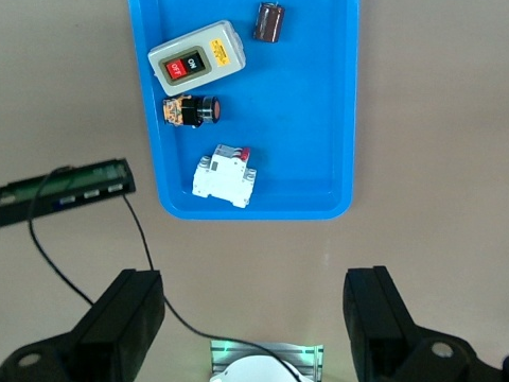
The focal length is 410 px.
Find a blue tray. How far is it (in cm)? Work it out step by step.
Position in the image: (290, 104)
Edge pixels: (142, 89), (355, 89)
Span in pixels = 355 − 142 = 213 px
Real span ≈ 26.1 cm
Distance from the camera = focal length × real span ÷ span in pixels = 410 × 26.1 ÷ 213 = 50.2 cm
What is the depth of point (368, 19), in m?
0.495
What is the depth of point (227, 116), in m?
0.547
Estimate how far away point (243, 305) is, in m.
0.674
